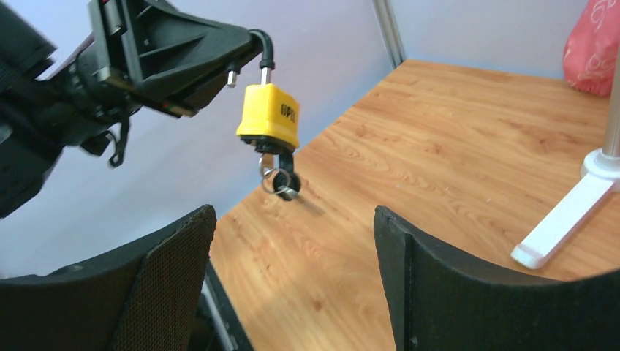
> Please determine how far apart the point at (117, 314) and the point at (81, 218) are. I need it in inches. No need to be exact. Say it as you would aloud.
twenty-eight inches
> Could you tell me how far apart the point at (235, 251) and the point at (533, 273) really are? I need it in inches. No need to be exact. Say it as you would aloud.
nineteen inches
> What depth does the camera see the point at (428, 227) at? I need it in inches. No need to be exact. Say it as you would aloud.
nineteen inches
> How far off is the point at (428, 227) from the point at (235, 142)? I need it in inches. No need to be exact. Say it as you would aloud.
eighteen inches
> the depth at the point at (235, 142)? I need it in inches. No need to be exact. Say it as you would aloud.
twenty-nine inches
